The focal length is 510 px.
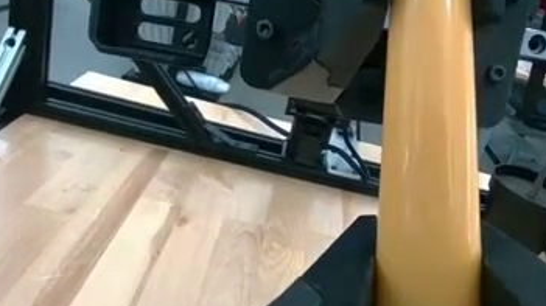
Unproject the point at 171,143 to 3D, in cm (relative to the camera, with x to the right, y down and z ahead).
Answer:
(-12.6, -1.2, 67.8)

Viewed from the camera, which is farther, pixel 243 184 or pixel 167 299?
pixel 243 184

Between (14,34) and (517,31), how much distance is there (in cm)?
61.6

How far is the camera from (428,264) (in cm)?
7.8

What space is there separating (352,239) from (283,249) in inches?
17.99

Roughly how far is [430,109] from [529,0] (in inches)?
3.10

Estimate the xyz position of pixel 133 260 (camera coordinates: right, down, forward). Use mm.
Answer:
(-122, 96, 478)

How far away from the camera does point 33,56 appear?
2.126ft

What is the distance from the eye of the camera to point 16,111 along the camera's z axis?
66.7 cm

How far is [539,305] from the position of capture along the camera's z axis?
0.06 metres

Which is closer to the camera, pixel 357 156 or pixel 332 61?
pixel 332 61

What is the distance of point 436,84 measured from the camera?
86 millimetres

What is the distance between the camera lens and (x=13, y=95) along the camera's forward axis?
656mm

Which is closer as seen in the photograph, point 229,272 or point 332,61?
point 332,61

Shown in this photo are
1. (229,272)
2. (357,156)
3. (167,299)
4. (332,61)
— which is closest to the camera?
(332,61)

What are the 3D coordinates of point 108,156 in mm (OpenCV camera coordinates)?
(-189, 4, 631)

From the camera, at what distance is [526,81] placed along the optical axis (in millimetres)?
164

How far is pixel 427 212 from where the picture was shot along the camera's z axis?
0.08m

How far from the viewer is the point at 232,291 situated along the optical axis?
18.39 inches

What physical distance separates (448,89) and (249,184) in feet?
1.84

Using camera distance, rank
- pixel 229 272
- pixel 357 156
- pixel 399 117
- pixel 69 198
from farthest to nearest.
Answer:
pixel 357 156 > pixel 69 198 > pixel 229 272 > pixel 399 117

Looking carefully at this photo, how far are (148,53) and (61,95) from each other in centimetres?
58.5

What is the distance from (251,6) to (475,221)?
9.4 centimetres
